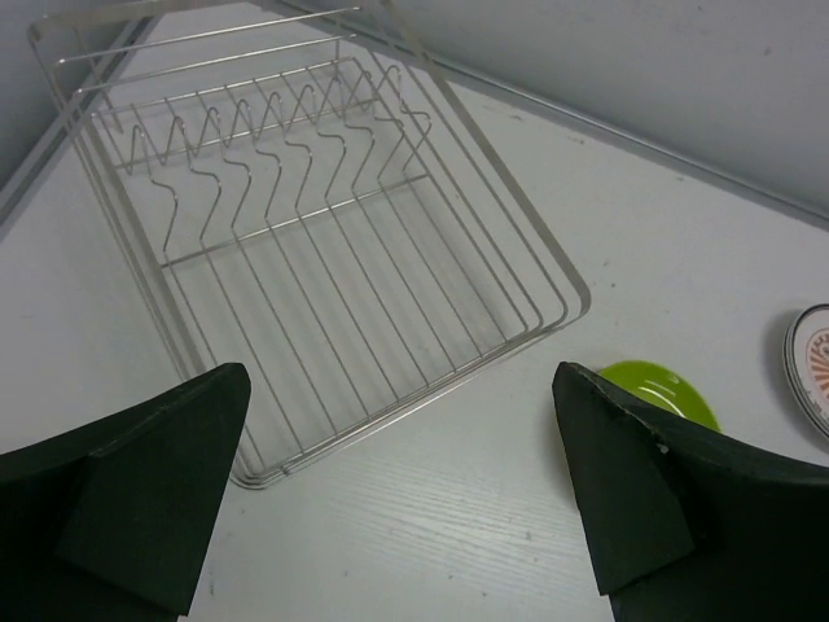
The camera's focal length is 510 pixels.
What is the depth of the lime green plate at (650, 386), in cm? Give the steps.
Physical size ≈ 10.2 cm
Edges: (614, 363), (714, 413)
Apparent size = sqrt((714 - 614)^2 + (413 - 363)^2) = 112 px
Depth = focal length * physical size / apparent size = 510 * 10.2 / 112 = 46.4 cm
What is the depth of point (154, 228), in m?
0.447
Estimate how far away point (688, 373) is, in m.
0.531
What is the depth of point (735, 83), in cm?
60.2
